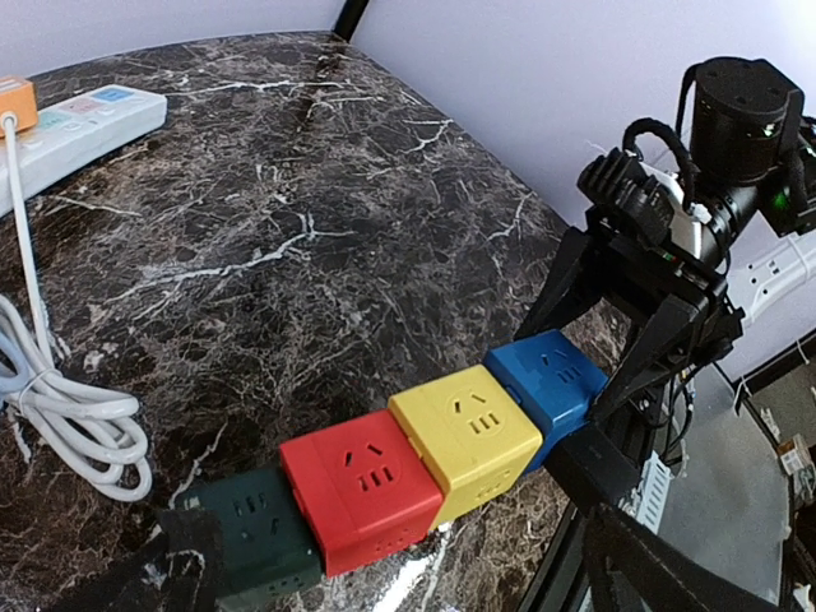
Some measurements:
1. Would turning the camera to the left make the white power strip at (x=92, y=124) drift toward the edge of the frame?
no
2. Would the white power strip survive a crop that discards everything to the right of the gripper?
yes
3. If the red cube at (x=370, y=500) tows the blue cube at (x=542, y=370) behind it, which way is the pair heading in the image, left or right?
left
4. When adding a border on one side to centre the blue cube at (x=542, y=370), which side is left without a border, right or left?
left
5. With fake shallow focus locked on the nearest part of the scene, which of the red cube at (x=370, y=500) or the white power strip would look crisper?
the red cube
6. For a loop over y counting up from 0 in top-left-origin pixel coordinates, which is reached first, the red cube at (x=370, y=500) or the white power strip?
the white power strip
